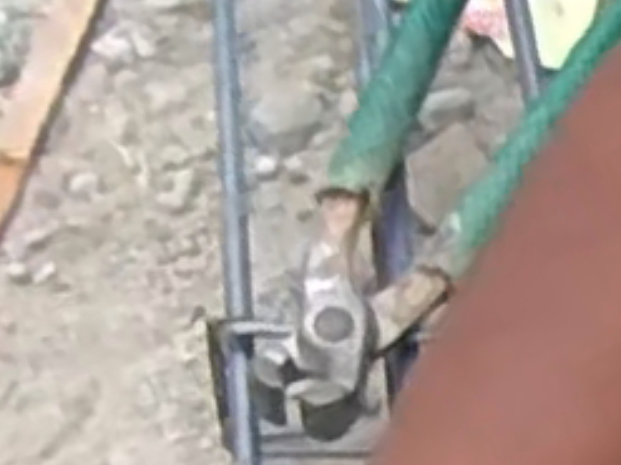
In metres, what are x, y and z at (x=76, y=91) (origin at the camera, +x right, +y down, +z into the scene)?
(-0.091, -0.055, 0.647)

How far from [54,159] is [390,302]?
0.662ft

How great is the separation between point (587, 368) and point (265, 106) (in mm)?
369

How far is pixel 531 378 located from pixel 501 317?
0.01 metres

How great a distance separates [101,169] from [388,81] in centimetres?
15.8

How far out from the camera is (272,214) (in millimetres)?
606

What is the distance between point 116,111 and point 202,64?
4.1cm

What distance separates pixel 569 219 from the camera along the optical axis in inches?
11.68

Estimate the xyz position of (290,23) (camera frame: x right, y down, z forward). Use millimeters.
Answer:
(-8, -84, 667)

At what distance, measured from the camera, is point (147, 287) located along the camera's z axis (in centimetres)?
59.2

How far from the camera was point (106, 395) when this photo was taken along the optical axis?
0.56m

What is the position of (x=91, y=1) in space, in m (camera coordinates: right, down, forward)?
(-0.088, -0.094, 0.674)

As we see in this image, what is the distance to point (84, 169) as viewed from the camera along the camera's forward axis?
2.035 feet

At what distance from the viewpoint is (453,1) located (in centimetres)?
53.0

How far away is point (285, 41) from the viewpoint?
660 mm

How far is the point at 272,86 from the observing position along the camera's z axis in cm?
64.4

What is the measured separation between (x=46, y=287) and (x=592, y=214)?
333 mm

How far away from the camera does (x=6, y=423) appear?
0.56m
